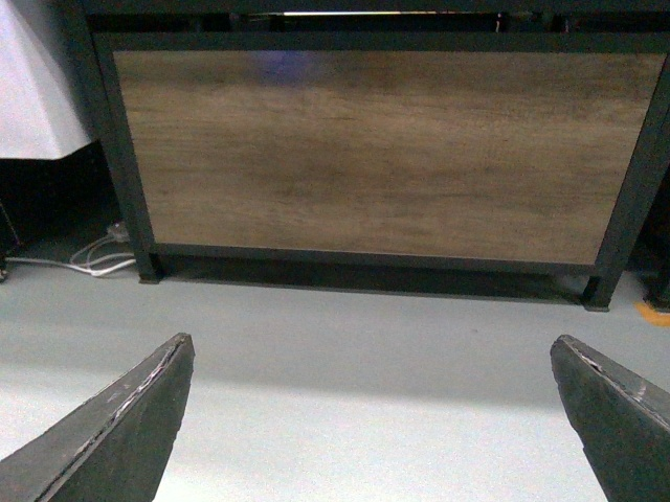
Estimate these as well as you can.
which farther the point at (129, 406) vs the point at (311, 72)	The point at (311, 72).
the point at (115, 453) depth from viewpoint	71 millimeters.
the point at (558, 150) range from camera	765 millimeters.
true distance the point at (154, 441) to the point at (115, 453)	12 millimeters.
